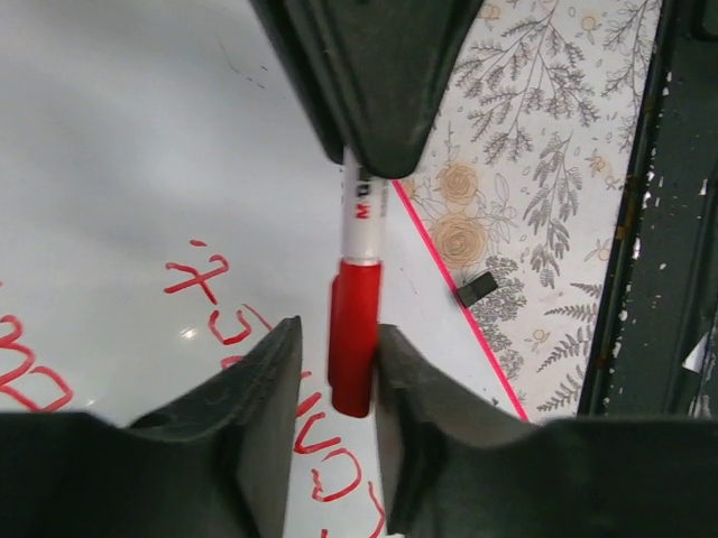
Input: What distance is the point at x=568, y=139 from the camera at (mm)? Tell me briefly.
Output: In camera coordinates, the point at x=568, y=139 has a depth of 345 mm.
Input: What distance is the point at x=511, y=81 from the camera at (mm)? Tell me briefly.
Output: In camera coordinates, the point at x=511, y=81 has a depth of 343 mm.
Input: What distance is the point at x=165, y=233 from the camera at (mm)? Tell me briefly.
Output: In camera coordinates, the point at x=165, y=233 has a depth of 227 mm.
Input: What distance is the red cap located at x=355, y=336 from the camera at (mm)? Tell me briefly.
Output: In camera coordinates, the red cap located at x=355, y=336 has a depth of 119 mm.
Input: What distance is the point at x=242, y=89 from the camera at (mm)? Tell me briefly.
Output: In camera coordinates, the point at x=242, y=89 has a depth of 274 mm.
